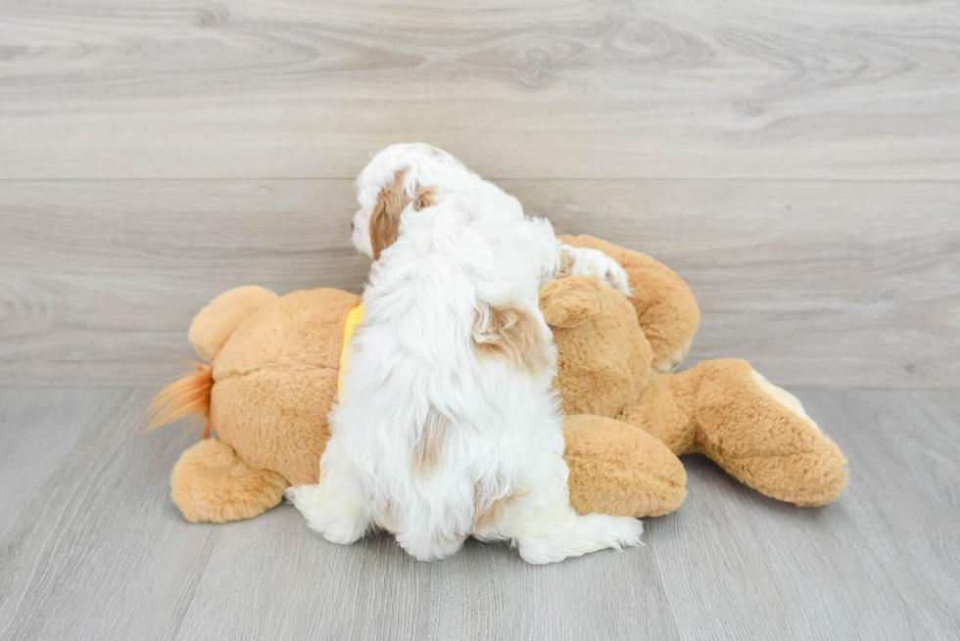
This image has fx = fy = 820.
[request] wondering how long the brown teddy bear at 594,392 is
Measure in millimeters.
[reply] The longest side of the brown teddy bear at 594,392 is approximately 491 mm.
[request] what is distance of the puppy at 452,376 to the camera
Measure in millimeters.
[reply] The distance from the camera to the puppy at 452,376 is 529 mm.
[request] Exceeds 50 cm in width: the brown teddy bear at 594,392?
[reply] No.
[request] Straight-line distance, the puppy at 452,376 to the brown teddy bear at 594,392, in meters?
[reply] The actual distance between the puppy at 452,376 and the brown teddy bear at 594,392 is close to 0.153 m.
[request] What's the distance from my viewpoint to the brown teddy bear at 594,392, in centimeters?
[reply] The brown teddy bear at 594,392 sits 63.8 cm from the camera.
